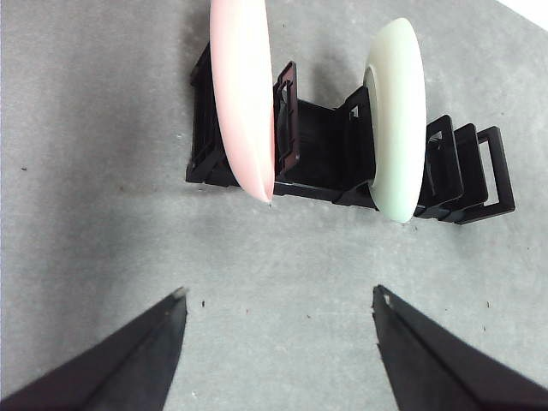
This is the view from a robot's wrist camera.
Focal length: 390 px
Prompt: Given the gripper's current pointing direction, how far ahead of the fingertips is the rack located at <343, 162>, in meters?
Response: The rack located at <343, 162> is 0.334m ahead.

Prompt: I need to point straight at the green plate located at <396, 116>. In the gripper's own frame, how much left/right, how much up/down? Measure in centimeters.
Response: Move 9.4cm to the right and 2.7cm up.

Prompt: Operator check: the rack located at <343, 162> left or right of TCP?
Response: Right.

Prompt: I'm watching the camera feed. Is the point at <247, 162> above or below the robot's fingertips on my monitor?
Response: In the image, the point at <247, 162> is above the robot's fingertips.

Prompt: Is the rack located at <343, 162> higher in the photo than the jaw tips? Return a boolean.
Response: True.

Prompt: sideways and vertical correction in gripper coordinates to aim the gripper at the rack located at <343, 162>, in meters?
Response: It's 0.072m to the right and 0.039m down.

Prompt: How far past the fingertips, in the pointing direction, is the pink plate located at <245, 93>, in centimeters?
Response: About 15.6cm.

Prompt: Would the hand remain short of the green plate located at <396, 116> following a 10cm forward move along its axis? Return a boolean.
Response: true

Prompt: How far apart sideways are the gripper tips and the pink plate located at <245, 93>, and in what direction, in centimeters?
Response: Best guess: 2.4cm to the left.

